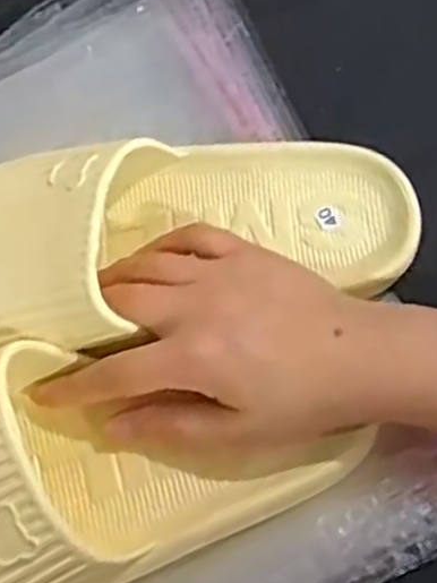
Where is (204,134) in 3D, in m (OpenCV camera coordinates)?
(-0.007, -0.084, 0.420)

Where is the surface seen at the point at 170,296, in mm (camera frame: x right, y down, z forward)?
(-20, 1, 344)

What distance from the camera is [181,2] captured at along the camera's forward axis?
0.401 m

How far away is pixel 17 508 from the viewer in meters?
0.317

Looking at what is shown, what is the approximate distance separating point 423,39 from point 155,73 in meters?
0.149

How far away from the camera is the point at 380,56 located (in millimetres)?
434

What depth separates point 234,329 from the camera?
33.3 cm

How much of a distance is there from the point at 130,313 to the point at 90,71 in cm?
14.6

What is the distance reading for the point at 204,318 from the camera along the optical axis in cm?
33.5

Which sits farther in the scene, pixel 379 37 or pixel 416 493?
pixel 379 37

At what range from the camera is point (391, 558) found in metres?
0.358

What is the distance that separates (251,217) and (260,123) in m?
0.052

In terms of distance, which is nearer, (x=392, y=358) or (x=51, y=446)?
(x=392, y=358)

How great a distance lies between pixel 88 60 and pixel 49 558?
24.2 centimetres

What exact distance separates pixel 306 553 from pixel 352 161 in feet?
0.608

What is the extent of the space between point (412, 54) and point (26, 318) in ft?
0.811

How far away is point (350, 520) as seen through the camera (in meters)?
0.360

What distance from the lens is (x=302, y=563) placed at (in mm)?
359

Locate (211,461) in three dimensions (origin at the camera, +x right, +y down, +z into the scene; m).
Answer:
(-0.002, 0.071, 0.350)

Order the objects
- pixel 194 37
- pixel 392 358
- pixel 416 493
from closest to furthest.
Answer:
pixel 392 358 < pixel 416 493 < pixel 194 37

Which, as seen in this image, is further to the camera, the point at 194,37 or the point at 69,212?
the point at 194,37

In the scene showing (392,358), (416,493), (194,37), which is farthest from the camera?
(194,37)

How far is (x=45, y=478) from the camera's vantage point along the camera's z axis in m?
0.369
